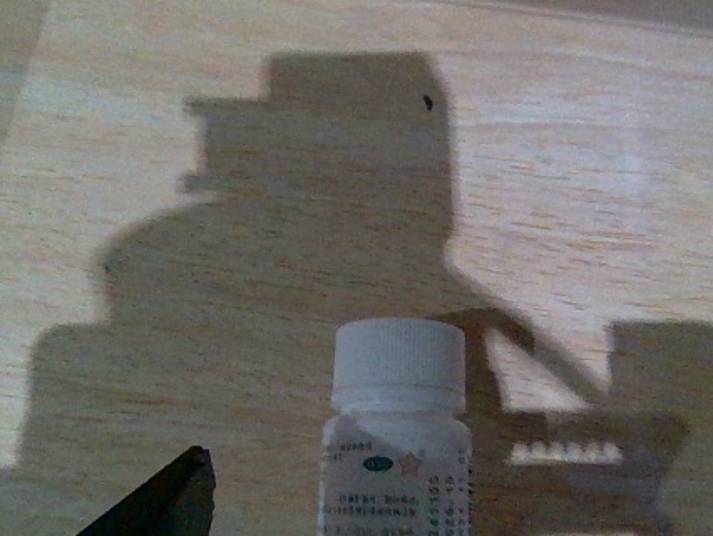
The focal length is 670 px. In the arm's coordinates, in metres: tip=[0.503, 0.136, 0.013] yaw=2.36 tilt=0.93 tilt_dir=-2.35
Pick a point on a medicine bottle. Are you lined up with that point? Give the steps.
Medicine bottle: pixel (395, 486)
Spot straight below the gripper: (469, 495)
Gap right in the picture ≈ -0.013 m
Gap up in the picture ≈ 0.001 m
Picture right, in the arm's axes = (cos(yaw), sin(yaw)) = (cos(2.36), sin(2.36)) = (-0.710, 0.704)
Picture up, in the arm's axes = (-sin(yaw), cos(yaw)) = (-0.704, -0.710)
Move = gap right × picture right + gap up × picture up = -0.013 × (-0.710, 0.704) + 0.001 × (-0.704, -0.710) = (0.009, -0.010) m
Goal = tip + move = (0.503, 0.136) + (0.009, -0.010) = (0.512, 0.126) m
Distance to move = √(0.009² + (-0.010)²) = 0.013 m
Lined up (within 0.02 m)? 0.013 < 0.02, so yes
